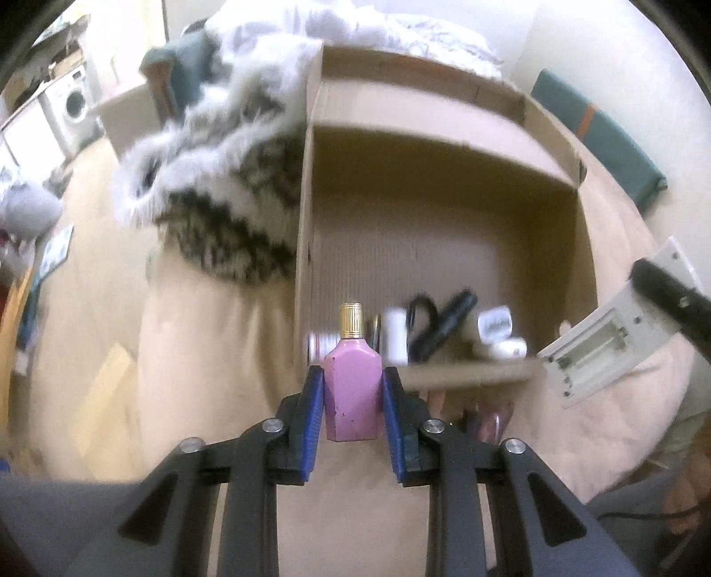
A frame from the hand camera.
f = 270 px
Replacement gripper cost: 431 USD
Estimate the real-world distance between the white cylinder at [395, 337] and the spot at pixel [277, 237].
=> 14.6 centimetres
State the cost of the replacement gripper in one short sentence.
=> The replacement gripper costs 431 USD.
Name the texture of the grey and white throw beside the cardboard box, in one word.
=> Fluffy
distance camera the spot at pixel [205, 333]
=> 24.8 centimetres
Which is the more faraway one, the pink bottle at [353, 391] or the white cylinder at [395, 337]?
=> The white cylinder
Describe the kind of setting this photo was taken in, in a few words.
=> A cluttered indoor room
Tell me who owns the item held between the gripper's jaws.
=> The photo doesn't show who owns it, so I can't tell.
